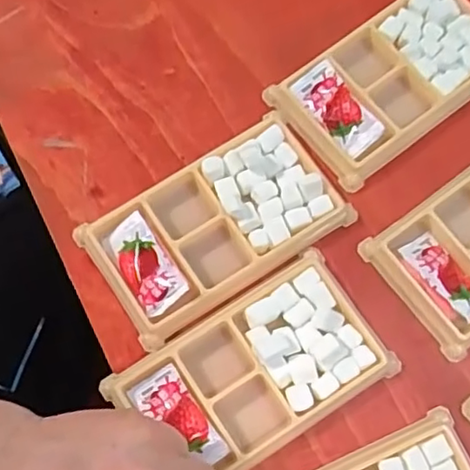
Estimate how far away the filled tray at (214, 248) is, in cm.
34.0
